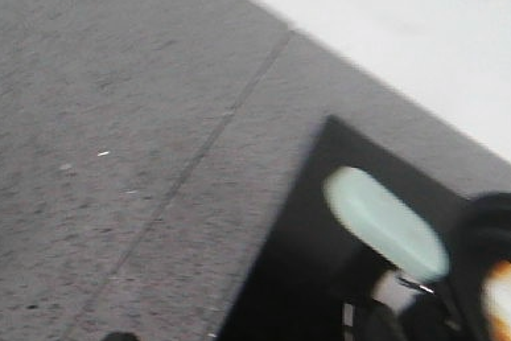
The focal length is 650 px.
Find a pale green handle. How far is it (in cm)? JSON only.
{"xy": [362, 204], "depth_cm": 25.2}
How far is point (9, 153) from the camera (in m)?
0.342
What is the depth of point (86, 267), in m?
0.320
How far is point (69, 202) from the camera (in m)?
0.340
